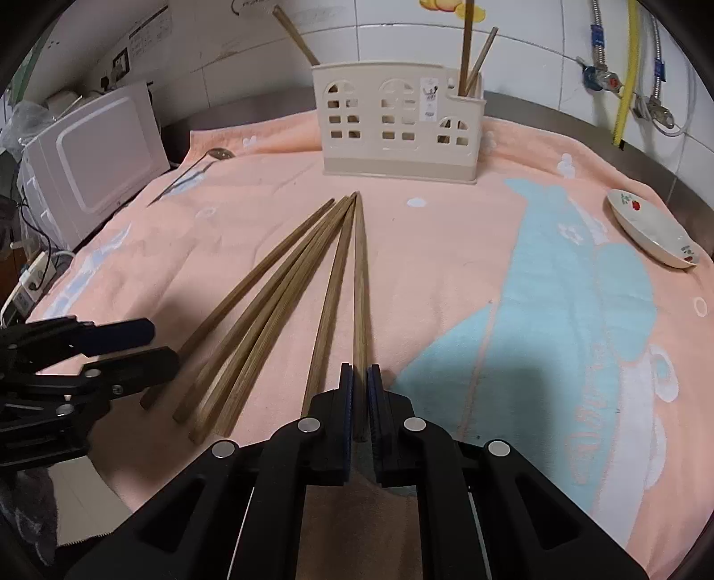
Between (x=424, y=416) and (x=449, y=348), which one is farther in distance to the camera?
(x=449, y=348)

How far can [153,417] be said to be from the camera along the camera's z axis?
0.383 feet

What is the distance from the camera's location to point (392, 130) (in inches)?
10.12

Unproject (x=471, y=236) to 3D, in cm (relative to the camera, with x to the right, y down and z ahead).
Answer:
(9.7, -5.6, 21.2)

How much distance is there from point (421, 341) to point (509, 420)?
0.065 m

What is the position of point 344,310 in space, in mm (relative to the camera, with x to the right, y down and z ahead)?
(-7, 4, 165)

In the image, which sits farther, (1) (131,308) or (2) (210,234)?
(2) (210,234)

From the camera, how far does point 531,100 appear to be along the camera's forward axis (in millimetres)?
272

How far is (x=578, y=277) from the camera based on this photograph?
17.3cm

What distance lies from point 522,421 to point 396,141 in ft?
0.946

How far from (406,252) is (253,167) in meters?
0.303

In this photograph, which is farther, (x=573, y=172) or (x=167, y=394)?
(x=573, y=172)

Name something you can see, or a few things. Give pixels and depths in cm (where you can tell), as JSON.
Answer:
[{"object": "white microwave", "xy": [89, 160]}, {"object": "holder", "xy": [397, 134], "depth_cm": 25.9}, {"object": "small white dish", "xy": [652, 232]}]

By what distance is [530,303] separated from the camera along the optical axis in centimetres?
15.9

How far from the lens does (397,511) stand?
0.292 ft

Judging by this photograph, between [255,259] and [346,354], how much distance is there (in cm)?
11.5

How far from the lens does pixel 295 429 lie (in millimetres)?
76

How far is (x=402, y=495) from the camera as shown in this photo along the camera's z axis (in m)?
0.093
